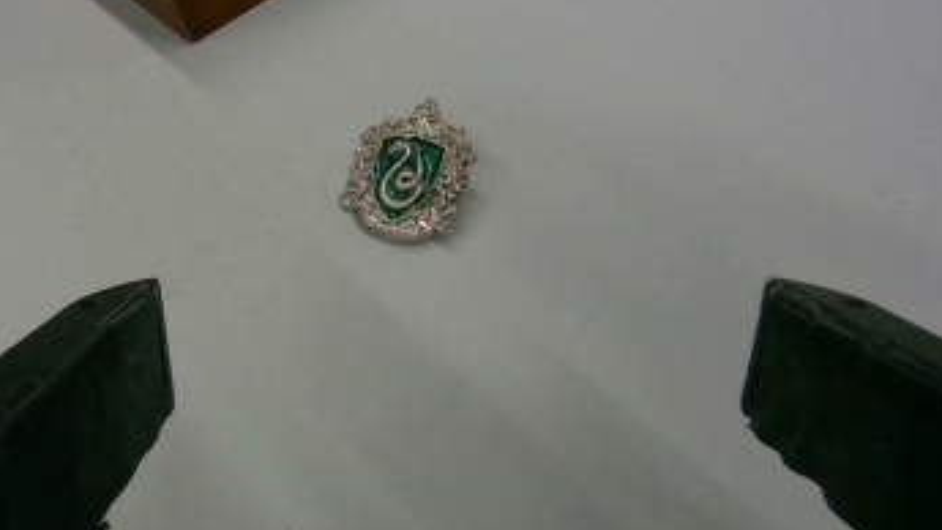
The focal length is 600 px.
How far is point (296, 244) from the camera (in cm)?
15.9
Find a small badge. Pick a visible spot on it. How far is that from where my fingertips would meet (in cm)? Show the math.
Where the fingertips would meet: pixel (447, 291), depth ~ 11.2 cm
Small badge: pixel (416, 154), depth ~ 15.6 cm
Forward = object depth - fingertip depth = 15.6 - 11.2 = 4.4 cm
Right of the fingertips ~ -0.5 cm
Down from the fingertips ~ -3.3 cm
Straight-line distance = sqrt(forward**2 + right**2 + down**2) = sqrt(4.4**2 + (-0.5)**2 + (-3.3)**2) = 5.5 cm
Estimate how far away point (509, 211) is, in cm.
16.0
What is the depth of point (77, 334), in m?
0.073
